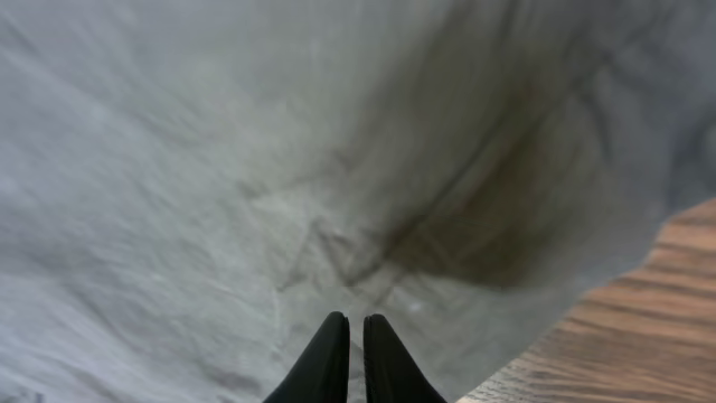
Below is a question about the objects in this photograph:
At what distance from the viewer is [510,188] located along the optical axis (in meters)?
0.102

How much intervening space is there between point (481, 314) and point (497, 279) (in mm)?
14

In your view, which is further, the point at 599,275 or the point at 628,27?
the point at 599,275

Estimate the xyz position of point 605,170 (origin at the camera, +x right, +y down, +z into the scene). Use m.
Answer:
(0.067, -0.008, 0.096)

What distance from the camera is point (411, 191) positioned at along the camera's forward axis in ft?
0.355

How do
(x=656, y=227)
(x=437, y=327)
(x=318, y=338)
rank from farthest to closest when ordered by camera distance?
(x=437, y=327)
(x=656, y=227)
(x=318, y=338)

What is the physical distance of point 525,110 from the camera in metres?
0.094

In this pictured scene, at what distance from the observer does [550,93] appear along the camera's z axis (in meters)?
0.092

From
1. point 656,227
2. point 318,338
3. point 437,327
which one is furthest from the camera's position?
point 437,327

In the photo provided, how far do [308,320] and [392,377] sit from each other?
79 mm

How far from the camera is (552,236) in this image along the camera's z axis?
0.343 ft

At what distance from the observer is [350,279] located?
0.124 m

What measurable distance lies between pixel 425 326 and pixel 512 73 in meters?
0.083

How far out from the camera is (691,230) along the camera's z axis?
0.096 m

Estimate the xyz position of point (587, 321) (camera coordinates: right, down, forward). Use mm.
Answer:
(72, 38, 111)

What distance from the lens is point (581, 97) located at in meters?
0.091

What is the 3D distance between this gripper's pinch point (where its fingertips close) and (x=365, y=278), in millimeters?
29

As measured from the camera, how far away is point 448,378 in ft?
0.422

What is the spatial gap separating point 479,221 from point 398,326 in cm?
4.7

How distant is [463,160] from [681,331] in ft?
0.266

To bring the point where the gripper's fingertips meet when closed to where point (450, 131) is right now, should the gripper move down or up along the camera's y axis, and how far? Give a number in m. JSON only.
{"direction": "up", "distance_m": 0.054}

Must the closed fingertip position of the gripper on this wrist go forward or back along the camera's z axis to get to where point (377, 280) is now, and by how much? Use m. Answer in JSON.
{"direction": "forward", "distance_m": 0.026}

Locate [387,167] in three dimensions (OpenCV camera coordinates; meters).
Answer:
(0.010, -0.010, 0.107)

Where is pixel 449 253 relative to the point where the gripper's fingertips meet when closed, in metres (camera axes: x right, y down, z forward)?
(0.029, -0.018, 0.018)

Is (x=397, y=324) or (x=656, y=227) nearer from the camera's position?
(x=656, y=227)

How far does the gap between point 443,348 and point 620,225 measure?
6.7 centimetres
